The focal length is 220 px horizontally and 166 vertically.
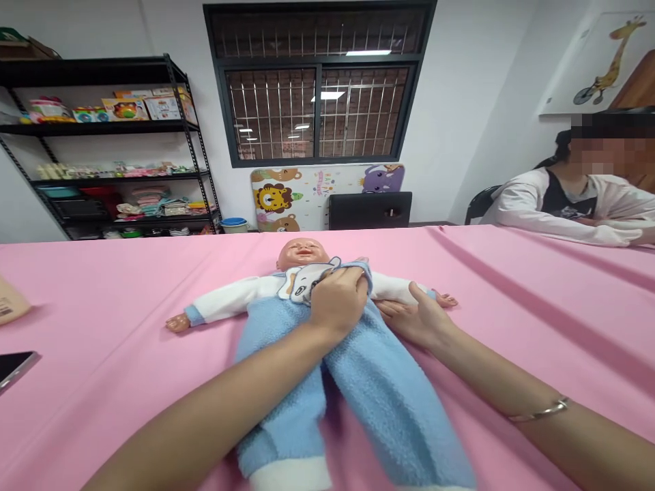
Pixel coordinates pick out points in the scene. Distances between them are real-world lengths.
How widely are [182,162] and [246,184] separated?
62.3 centimetres

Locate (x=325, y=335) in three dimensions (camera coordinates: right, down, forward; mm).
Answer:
(-3, 130, 242)

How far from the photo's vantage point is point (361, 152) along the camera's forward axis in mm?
2429

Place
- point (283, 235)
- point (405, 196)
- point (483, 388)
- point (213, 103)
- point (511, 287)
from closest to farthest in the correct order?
point (483, 388), point (511, 287), point (283, 235), point (213, 103), point (405, 196)

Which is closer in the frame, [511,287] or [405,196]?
[511,287]

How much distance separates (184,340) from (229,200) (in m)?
2.145

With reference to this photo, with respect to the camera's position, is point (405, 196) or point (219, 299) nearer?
point (219, 299)

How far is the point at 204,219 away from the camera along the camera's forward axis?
2.017m

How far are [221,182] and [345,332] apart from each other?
2282 millimetres

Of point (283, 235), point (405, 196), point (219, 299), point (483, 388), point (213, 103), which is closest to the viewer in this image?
point (483, 388)

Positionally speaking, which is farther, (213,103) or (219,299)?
(213,103)

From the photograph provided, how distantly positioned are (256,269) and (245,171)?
1.904 metres

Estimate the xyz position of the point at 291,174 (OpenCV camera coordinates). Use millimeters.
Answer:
(-357, -922, 2091)

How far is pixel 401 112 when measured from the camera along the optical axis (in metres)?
2.126

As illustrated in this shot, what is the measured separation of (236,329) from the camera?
1.099 ft

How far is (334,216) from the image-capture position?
245.7cm

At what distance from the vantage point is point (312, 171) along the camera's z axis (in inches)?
86.06

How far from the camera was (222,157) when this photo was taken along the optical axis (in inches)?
75.05

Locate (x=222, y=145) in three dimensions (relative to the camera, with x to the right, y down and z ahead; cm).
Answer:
(-95.5, -121.8, 183.6)

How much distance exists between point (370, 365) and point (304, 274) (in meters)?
0.166

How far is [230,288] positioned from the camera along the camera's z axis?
0.364 metres

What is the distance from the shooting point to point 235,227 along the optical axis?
2.058m

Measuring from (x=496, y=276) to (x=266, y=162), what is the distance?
2146 mm
